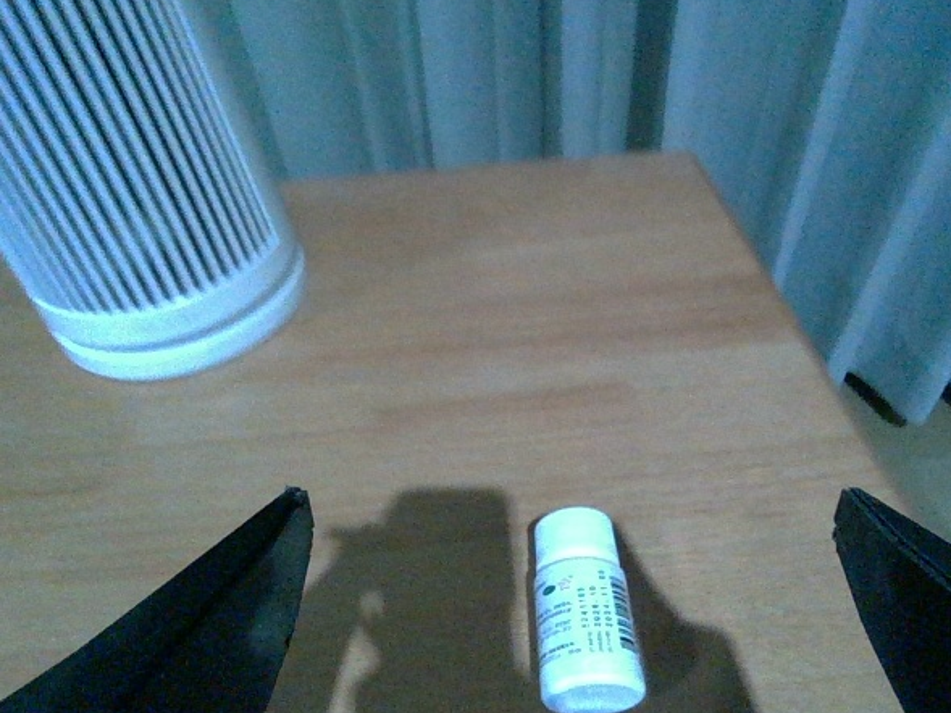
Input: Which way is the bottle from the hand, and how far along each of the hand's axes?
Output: right: 10 mm, down: 81 mm and forward: 41 mm
